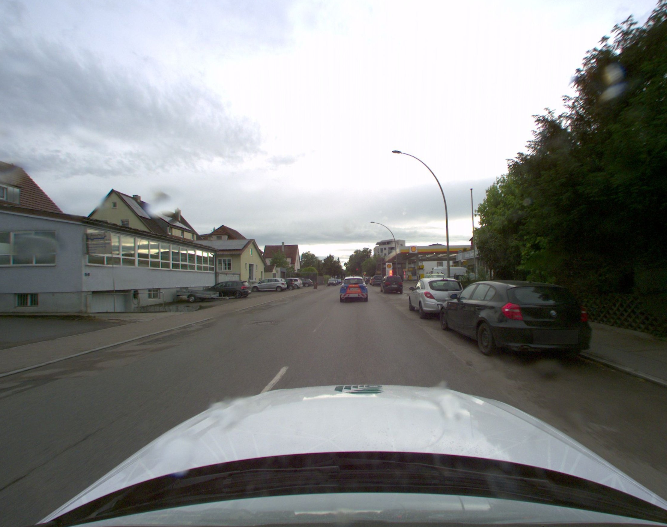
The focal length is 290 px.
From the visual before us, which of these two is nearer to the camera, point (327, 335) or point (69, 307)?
point (327, 335)

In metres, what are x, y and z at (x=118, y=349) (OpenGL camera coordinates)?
(-5.27, -2.12, -7.55)

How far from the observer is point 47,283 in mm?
15532

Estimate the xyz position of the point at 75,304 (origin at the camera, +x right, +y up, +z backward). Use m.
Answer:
(-12.67, -2.02, -15.39)

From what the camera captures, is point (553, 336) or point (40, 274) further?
point (40, 274)

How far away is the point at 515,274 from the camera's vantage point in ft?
39.8

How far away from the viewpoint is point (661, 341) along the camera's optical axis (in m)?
5.25

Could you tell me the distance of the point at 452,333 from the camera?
7.21 meters

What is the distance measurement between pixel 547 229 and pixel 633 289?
266cm

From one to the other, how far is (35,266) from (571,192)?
22037 millimetres

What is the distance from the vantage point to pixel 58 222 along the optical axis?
15622 mm

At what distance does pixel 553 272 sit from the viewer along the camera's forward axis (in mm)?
8511

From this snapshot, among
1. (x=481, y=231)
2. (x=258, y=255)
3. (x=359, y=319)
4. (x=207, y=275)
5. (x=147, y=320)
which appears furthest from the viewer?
(x=258, y=255)

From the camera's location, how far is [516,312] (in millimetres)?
4712

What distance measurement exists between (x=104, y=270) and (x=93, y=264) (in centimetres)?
71

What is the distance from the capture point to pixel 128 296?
18552 mm

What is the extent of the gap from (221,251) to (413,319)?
29.2 m

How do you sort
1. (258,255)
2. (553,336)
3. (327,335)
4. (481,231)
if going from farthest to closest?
1. (258,255)
2. (481,231)
3. (327,335)
4. (553,336)

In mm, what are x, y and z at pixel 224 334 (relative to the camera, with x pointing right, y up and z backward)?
(-3158, -2069, -8748)

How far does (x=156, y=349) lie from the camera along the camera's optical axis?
7.12 metres

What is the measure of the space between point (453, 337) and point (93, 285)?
17.8 metres

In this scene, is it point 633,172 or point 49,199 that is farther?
point 49,199

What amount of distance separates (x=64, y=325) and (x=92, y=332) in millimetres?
2157
